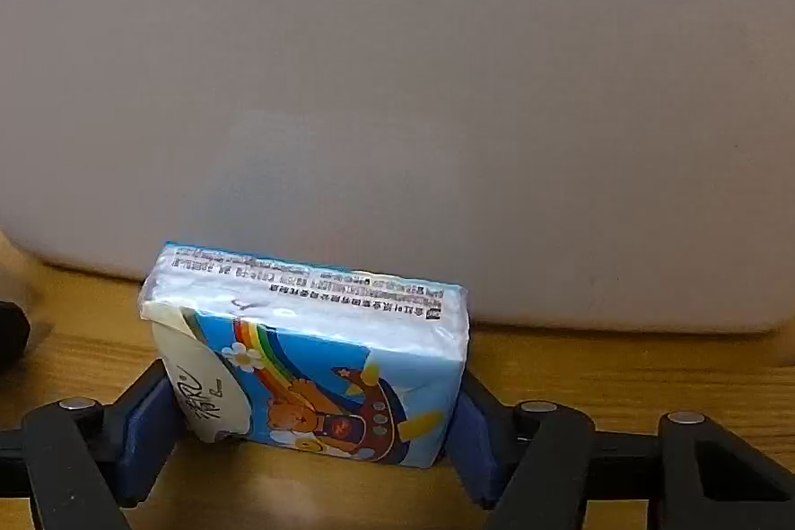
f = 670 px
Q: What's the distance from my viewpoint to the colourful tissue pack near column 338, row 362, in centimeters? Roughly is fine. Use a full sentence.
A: Relative to the camera, the colourful tissue pack near column 338, row 362 sits at a depth of 12 cm.
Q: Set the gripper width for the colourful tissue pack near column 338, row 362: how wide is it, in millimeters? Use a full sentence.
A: The breadth of the colourful tissue pack near column 338, row 362 is about 56 mm.
